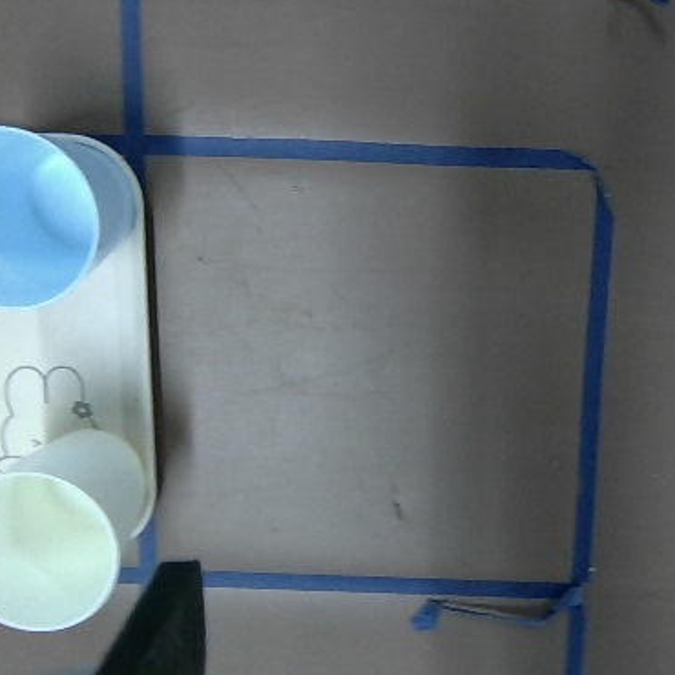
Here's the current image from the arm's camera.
1. How far left or right should I steer the arm to line up with the pale cup at (35, 553)?
A. right: 7.9 inches
B. left: 7.9 inches
B. left: 7.9 inches
2. From the wrist camera, does the blue cup at (8, 216) show up left or right of the gripper?
A. left
B. right
A. left
3. How far past the fingertips, in the pointing direction, is the pale cup at (35, 553)?
A. 36.6 inches
B. 19.1 inches
C. 10.0 inches
D. 5.2 inches
C. 10.0 inches
4. What up/down adjustment of the end effector, in its own frame, centers it on the blue cup at (8, 216)?
A. down: 2.2 inches
B. up: 2.2 inches
B. up: 2.2 inches
5. If the hand keeps moving straight where it points, how far until the fingertips are level with the blue cup at (8, 216)?
A. 10.2 inches
B. 17.1 inches
C. 6.1 inches
A. 10.2 inches
